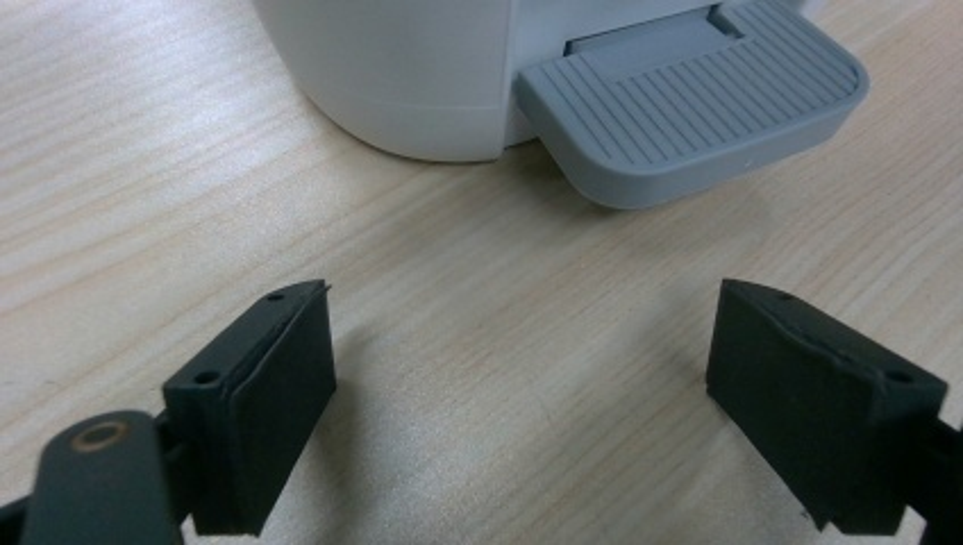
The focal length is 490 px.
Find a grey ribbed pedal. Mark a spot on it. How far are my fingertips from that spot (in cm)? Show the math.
Where the fingertips would meet: at (523, 305), depth: about 11.4 cm
Grey ribbed pedal: at (687, 96), depth: about 10.3 cm
Forward = object depth - fingertip depth = 10.3 - 11.4 = -1.1 cm
Right of the fingertips: about 3.3 cm
Down from the fingertips: about -4.4 cm
Distance = sqrt(forward^2 + right^2 + down^2) = sqrt((-1.1)^2 + 3.3^2 + (-4.4)^2) = 5.6 cm
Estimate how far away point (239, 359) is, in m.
0.064
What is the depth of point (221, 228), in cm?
12.1
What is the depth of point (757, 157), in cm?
10.0
